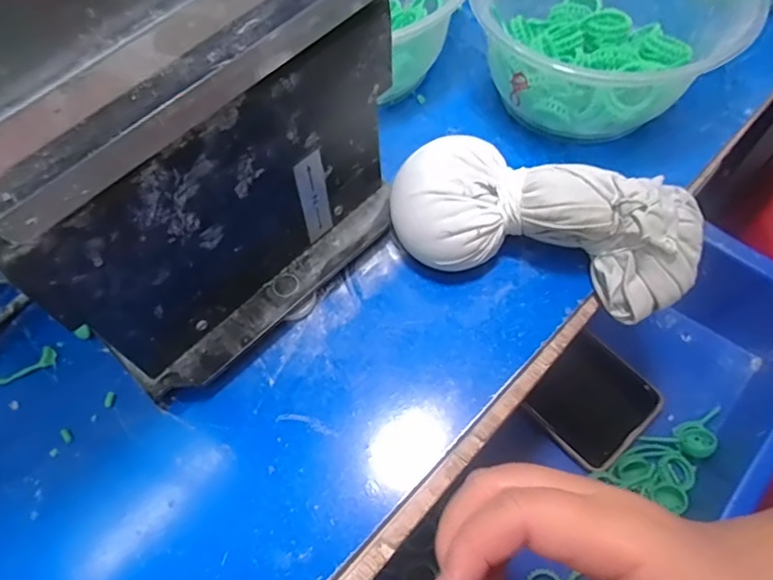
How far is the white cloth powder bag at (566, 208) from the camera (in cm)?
24.5
